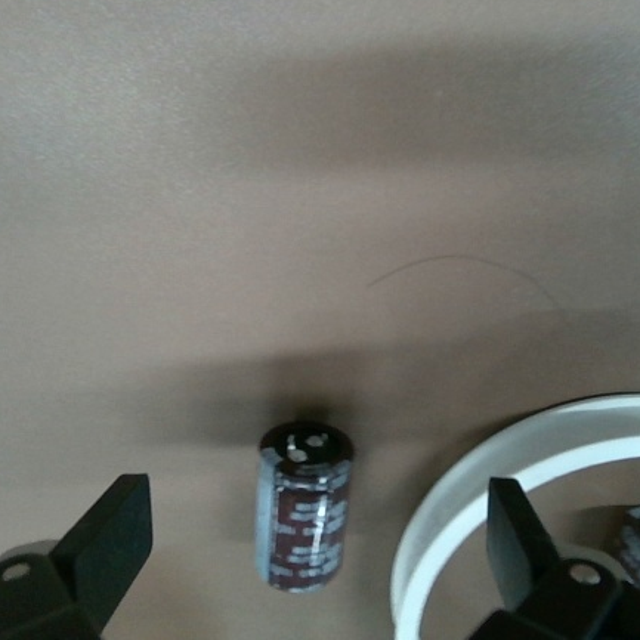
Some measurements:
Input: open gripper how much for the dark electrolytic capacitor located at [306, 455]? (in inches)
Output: The dark electrolytic capacitor located at [306, 455]: about 1.1 in.
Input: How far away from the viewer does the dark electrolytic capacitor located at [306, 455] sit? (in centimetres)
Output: Depth: 17.6 cm.
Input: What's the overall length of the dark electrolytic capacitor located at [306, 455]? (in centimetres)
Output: Around 5.3 cm long.
